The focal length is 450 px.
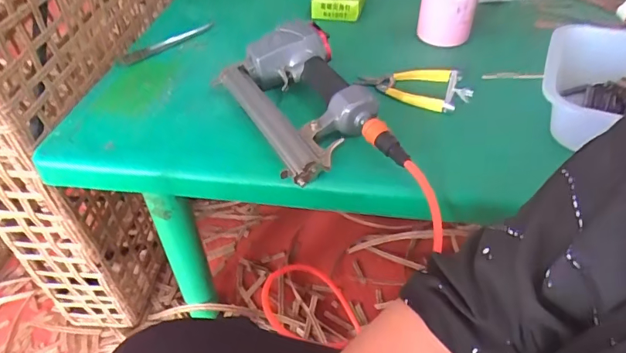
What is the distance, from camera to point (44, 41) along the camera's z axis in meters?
0.58

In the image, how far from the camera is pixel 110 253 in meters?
0.77

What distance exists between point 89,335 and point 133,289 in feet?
0.37

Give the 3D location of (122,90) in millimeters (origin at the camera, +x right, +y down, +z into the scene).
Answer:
(-251, -113, 598)

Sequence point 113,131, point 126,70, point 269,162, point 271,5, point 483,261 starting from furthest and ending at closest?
point 271,5 > point 126,70 > point 113,131 > point 269,162 > point 483,261

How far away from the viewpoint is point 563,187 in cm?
21.8

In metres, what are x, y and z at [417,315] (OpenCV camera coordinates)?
(0.063, 0.084, 0.274)

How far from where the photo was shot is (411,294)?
0.29 m

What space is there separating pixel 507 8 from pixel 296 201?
40.9 centimetres

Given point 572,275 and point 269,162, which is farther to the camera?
point 269,162

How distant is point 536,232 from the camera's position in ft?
0.70

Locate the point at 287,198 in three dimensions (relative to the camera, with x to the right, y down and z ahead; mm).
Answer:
(-28, 24, 498)

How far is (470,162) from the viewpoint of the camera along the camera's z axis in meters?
0.55

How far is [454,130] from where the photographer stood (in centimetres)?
52.8

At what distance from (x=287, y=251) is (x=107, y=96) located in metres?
0.53

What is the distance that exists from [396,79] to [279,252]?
0.55m

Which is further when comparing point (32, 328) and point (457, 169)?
point (32, 328)

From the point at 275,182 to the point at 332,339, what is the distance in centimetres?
48.5

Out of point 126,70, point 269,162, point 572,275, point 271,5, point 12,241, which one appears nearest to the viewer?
point 572,275

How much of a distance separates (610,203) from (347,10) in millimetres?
566

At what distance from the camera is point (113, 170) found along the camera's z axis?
51.1cm

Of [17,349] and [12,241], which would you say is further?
[17,349]

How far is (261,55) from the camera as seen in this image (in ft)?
1.90
